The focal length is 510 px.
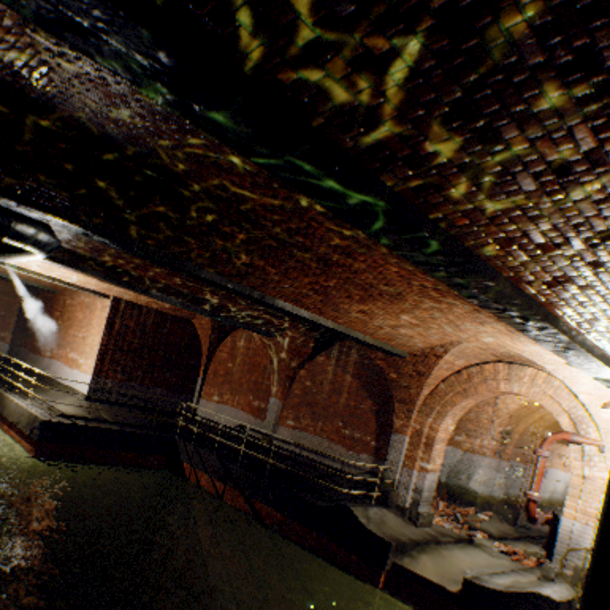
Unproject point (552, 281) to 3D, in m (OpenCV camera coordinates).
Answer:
(2.49, -0.21, 5.78)

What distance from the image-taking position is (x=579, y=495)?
38.8 ft

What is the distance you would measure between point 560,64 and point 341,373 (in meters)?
14.2

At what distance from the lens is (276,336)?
1738 cm

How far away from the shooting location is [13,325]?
79.3 feet

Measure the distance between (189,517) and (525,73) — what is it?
53.3ft

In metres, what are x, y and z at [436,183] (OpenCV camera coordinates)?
(0.93, -0.87, 4.04)

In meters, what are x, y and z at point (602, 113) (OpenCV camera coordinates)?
(1.64, -1.06, 3.30)

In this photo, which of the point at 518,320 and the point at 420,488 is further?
the point at 420,488

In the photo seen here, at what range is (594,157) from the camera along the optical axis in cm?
371

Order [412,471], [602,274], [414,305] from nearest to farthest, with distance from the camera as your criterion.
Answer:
[602,274] < [414,305] < [412,471]

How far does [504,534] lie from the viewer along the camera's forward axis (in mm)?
16628

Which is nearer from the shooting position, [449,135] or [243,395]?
[449,135]

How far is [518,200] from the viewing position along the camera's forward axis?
425 cm

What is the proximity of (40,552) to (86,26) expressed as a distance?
1628cm

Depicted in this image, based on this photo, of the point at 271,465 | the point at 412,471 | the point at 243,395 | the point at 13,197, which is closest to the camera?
the point at 13,197

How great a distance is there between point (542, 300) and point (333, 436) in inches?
427

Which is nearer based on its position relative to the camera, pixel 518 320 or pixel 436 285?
pixel 518 320

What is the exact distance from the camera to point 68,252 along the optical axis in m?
11.4

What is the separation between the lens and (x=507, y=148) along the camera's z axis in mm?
3637

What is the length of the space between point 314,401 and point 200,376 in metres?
6.15

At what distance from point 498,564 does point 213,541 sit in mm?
7959

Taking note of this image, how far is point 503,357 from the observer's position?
1329cm
